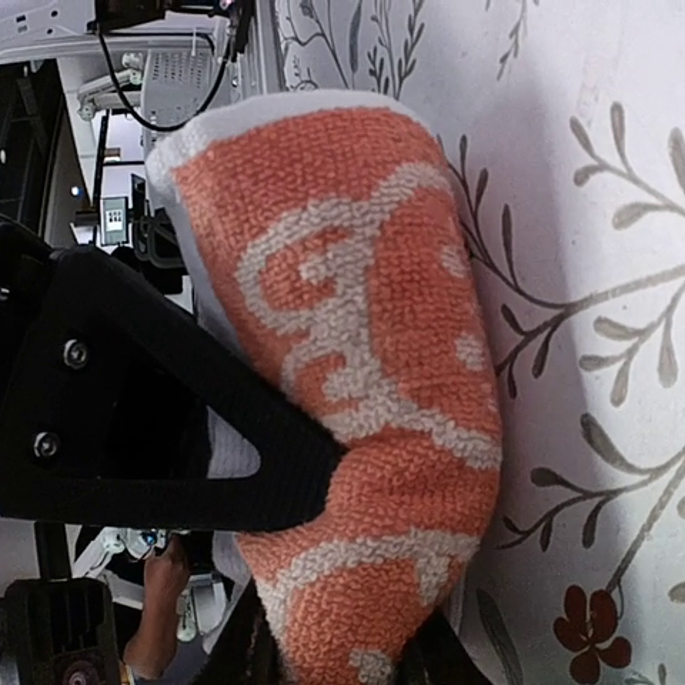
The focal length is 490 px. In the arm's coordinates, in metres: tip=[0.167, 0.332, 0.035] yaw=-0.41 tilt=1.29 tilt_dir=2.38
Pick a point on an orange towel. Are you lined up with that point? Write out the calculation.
Orange towel: pixel (317, 193)
Going straight down, the gripper lands at: (454, 560)
Gap right in the picture ≈ 0.014 m (as if seen from straight overhead; perspective puts the point's pixel left of the landing spot)
Gap up in the picture ≈ 0.077 m
Picture right, in the arm's axes = (cos(yaw), sin(yaw)) = (cos(-0.41), sin(-0.41)) = (0.917, -0.399)
Picture up, in the arm's axes = (-sin(yaw), cos(yaw)) = (0.399, 0.917)
Move = gap right × picture right + gap up × picture up = 0.014 × (0.917, -0.399) + 0.077 × (0.399, 0.917) = (0.044, 0.065) m
Target = tip + move = (0.167, 0.332) + (0.044, 0.065) = (0.211, 0.397) m
Distance to move = √(0.044² + 0.065²) = 0.078 m
Lined up (within 0.02 m)? 0.078 ≥ 0.02, so no
